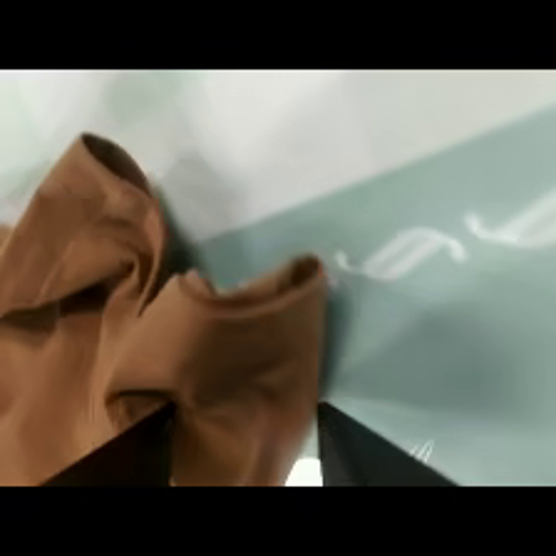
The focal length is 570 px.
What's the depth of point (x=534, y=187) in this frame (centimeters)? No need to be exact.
13 cm
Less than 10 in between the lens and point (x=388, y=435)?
Yes
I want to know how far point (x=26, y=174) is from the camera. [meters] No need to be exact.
0.25 m
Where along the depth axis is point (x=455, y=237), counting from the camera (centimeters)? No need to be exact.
14 cm
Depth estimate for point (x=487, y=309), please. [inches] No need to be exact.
6 in
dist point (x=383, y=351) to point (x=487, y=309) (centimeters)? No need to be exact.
3 cm
